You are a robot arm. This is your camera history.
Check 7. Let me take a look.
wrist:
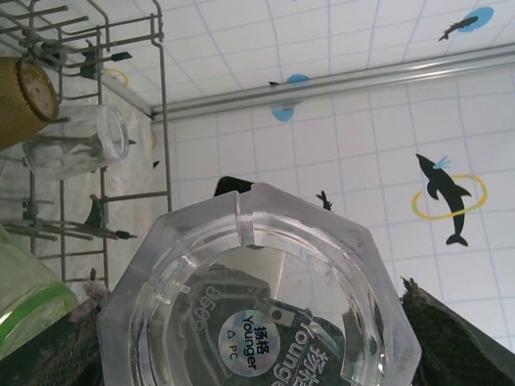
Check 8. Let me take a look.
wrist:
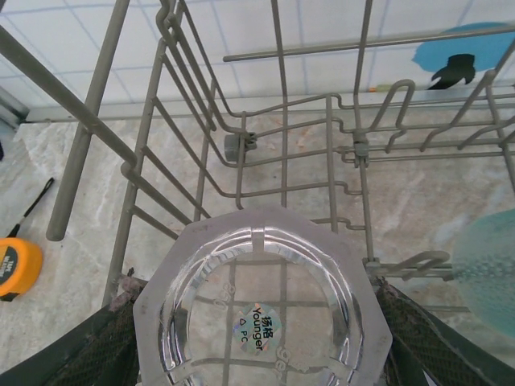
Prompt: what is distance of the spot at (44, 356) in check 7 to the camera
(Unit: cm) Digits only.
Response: 6.5

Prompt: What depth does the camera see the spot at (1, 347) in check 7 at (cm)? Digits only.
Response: 19.3

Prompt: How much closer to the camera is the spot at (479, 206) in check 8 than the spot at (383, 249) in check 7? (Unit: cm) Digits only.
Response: 47.0

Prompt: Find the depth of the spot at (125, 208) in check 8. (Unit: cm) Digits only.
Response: 13.4

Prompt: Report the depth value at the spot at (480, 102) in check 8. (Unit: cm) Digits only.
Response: 31.0

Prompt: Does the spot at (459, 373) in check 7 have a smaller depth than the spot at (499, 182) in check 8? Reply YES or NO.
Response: YES

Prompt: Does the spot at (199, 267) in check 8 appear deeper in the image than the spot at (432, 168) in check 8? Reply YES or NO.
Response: NO

